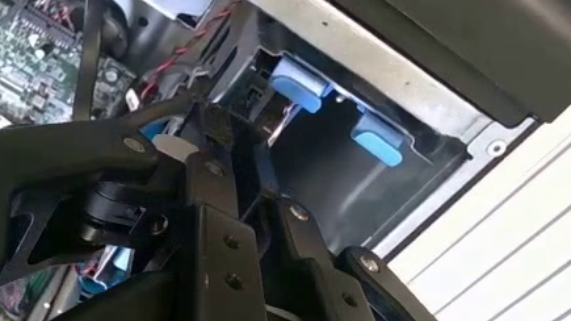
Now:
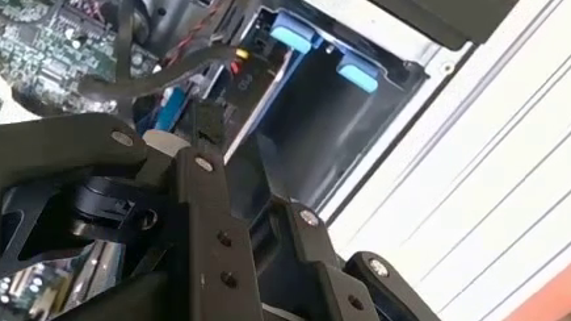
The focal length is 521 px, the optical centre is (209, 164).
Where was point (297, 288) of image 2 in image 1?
on the gripper
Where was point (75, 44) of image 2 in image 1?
[39, 52]
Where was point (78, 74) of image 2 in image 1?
[41, 87]
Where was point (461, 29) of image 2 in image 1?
[522, 101]
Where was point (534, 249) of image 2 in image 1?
[539, 306]
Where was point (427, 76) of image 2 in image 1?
[469, 156]
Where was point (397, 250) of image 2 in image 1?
hidden
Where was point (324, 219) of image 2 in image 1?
hidden
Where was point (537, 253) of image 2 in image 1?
[541, 310]
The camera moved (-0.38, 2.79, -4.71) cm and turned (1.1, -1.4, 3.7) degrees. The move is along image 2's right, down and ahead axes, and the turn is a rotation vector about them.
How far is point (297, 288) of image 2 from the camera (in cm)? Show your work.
Same point in image 1: it moves with the camera, so can't triangulate
Depth ≈ 10.2 cm
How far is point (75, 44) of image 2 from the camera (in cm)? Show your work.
Same point in image 1: (39, 52)
Lens distortion: small
With the camera's turn undone = (39, 52) rotated by (-1.1, 1.4, -3.7) degrees = (47, 74)
Disparity in y = 74 − 44 = 30 px
Pixels from centre = 74 − 164 = -90 px
Depth = (focal length × move down − pixels from centre × move ahead) / disparity = (521 × 2.79 − (-90) × (-4.71)) / 30 = (1453.59 − 423.9) / 30 = 1029.69 / 30 = 34.3 cm
